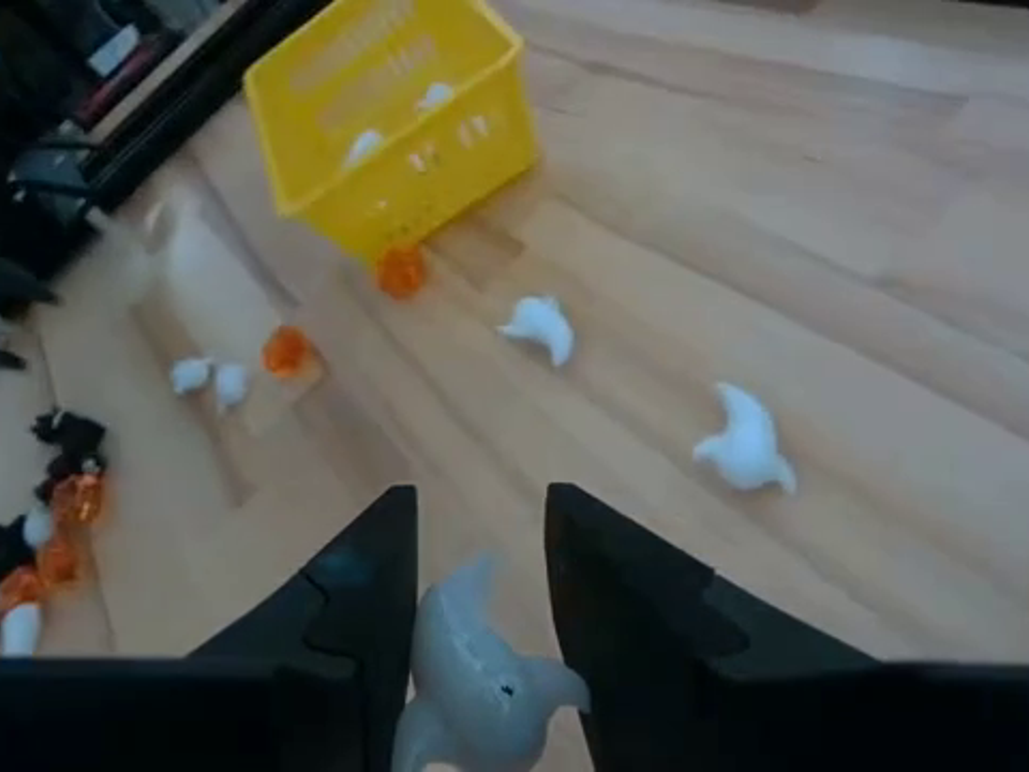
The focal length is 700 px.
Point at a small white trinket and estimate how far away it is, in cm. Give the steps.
Pixel: (740, 451)
Edges: (737, 489), (765, 410)
Size in the image = sqrt((765 - 737)^2 + (489 - 410)^2) = 84 px
Real size ≈ 2.3 cm
Distance from the camera = focal length * real size / size in the image = 700 * 2.3 / 84 = 19.2 cm
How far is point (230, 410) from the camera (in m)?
0.32
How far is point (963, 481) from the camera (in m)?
0.16
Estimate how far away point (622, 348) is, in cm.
23.2
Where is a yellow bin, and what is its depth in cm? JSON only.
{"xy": [389, 99], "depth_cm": 38.3}
